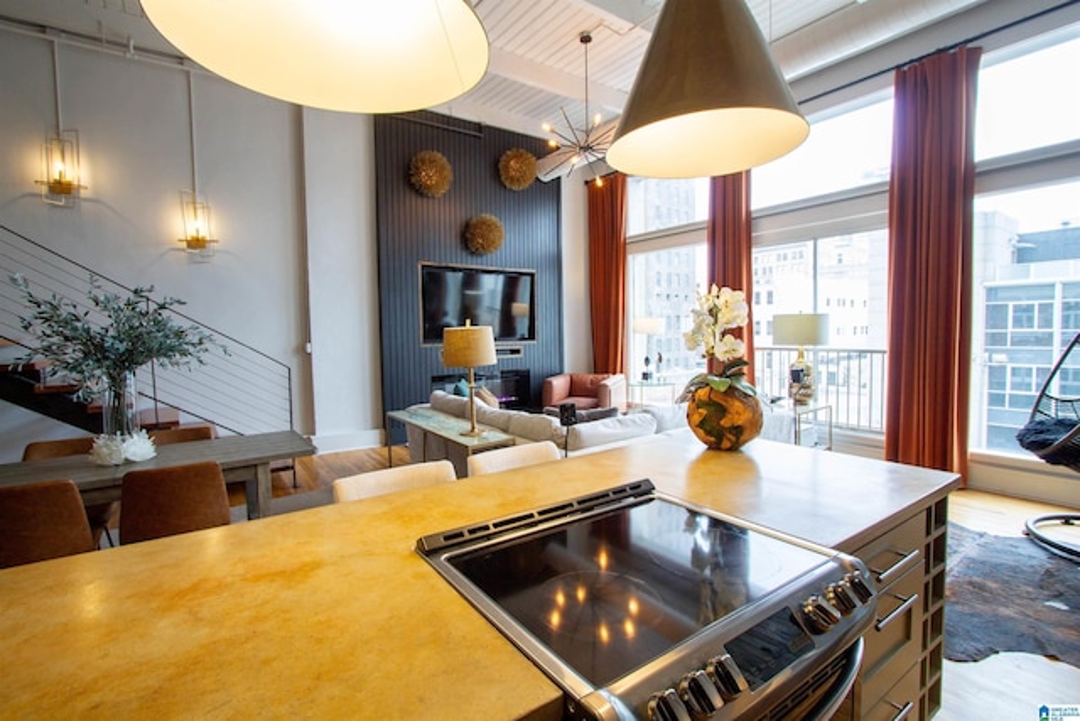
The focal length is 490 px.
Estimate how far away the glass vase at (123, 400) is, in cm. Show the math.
Endpoints: (125, 373), (125, 435)
Actual span: about 32.0 cm
Span in the image = 435 - 373 = 62 px
Distance = focal length * actual span / span in the image = 490 * 32.0 / 62 = 252.9 cm
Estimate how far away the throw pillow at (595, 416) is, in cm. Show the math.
Endpoints: (575, 416), (619, 412)
Actual span: about 32.2 cm
Span in the image = sqrt((619 - 575)^2 + (416 - 412)^2) = 44 px
Distance = focal length * actual span / span in the image = 490 * 32.2 / 44 = 358.6 cm
